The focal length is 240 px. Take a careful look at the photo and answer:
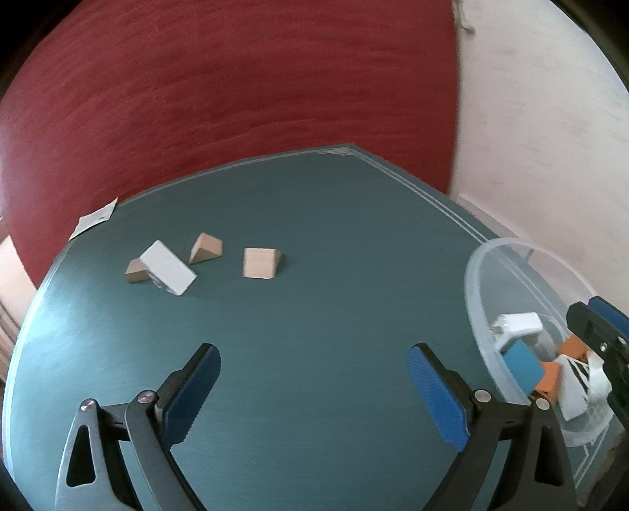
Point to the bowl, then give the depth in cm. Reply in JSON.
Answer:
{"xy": [472, 275], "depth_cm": 17.1}

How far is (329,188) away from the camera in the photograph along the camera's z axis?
375 millimetres

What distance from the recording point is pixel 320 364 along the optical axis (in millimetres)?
163

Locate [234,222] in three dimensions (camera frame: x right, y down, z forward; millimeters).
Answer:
(-112, -74, 312)

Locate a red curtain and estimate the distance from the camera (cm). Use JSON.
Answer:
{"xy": [236, 87], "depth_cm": 43.7}

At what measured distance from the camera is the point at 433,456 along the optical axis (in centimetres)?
10.6

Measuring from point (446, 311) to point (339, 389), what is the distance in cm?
11.5

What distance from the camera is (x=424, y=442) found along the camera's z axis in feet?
0.376

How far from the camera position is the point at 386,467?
10.6 centimetres

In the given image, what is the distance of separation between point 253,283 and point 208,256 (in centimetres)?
7.3

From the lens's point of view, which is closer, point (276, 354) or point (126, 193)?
point (276, 354)

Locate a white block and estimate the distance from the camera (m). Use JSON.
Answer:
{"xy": [169, 268], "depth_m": 0.214}

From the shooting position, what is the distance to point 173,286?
214 millimetres

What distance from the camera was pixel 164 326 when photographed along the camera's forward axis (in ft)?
0.619

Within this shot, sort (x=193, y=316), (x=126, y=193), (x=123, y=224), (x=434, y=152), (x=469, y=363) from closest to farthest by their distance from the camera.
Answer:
1. (x=469, y=363)
2. (x=193, y=316)
3. (x=123, y=224)
4. (x=126, y=193)
5. (x=434, y=152)

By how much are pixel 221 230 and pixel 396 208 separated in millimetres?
241

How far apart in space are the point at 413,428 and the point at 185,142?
2.237ft

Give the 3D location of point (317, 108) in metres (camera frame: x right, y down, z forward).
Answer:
(0.004, -0.451, 0.540)

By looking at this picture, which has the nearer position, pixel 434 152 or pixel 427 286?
pixel 427 286

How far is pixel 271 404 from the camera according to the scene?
142 millimetres

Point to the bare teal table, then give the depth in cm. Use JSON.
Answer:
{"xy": [315, 220], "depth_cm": 30.1}
